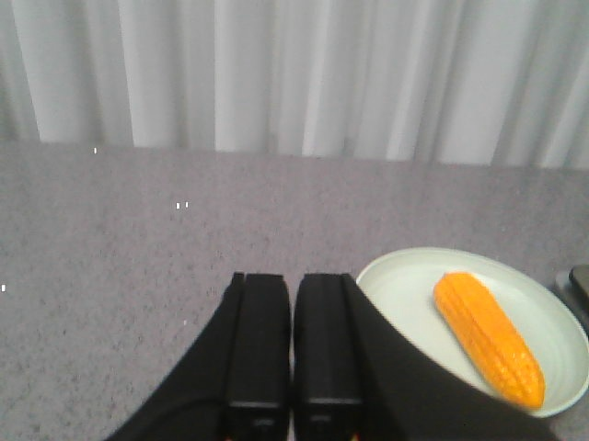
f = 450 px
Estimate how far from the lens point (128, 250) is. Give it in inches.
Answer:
From the viewpoint of this photo, point (128, 250) is 19.8 inches away.
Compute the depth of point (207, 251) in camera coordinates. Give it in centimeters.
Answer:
From the lens, point (207, 251) is about 50.7 centimeters away.
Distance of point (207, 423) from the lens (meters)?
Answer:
Looking through the camera, point (207, 423) is about 0.064 meters away.
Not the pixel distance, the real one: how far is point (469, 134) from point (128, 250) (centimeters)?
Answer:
Point (128, 250) lies at a distance from point (469, 134) of about 54.8 centimeters.
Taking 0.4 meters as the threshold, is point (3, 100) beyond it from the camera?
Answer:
Yes
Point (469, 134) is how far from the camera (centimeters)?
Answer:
From the lens, point (469, 134) is about 73.7 centimeters away.
